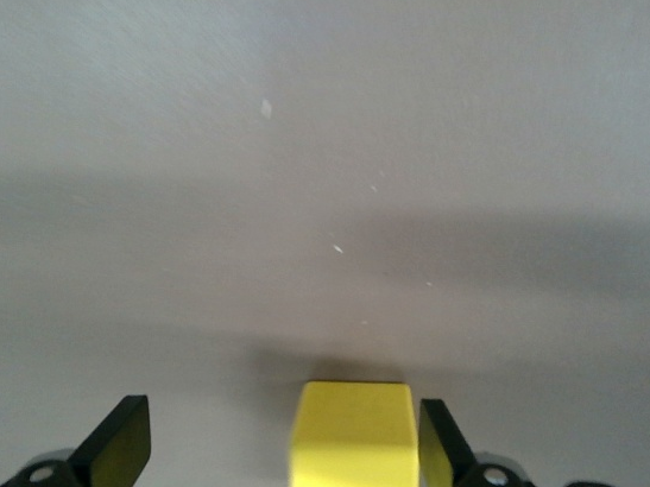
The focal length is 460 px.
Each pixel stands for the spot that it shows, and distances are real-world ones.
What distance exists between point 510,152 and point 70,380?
23.7 centimetres

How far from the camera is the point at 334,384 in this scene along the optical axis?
8.37 inches

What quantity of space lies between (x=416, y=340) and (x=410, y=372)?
0.016 meters

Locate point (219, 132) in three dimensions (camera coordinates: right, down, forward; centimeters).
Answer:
(-4.5, -4.8, 19.6)

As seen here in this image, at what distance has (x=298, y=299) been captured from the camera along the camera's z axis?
0.211 metres

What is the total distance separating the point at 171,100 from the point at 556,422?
0.740 feet

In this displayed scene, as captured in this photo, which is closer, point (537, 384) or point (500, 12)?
point (500, 12)

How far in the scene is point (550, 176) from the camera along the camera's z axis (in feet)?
0.616

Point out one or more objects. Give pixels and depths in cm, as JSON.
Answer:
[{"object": "small bright yellow cube", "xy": [354, 448], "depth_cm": 16.9}]

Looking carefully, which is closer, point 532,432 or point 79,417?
point 532,432

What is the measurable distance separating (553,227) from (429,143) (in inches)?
2.47

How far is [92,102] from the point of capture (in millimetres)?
199

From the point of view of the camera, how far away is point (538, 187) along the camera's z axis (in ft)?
0.620

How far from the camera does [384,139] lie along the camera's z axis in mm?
191

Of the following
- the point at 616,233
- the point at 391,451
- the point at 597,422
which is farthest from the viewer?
the point at 597,422

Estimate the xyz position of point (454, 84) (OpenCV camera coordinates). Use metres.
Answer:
(0.052, -0.063, 0.183)

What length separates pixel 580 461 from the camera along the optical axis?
0.216m

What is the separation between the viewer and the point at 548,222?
19.2cm
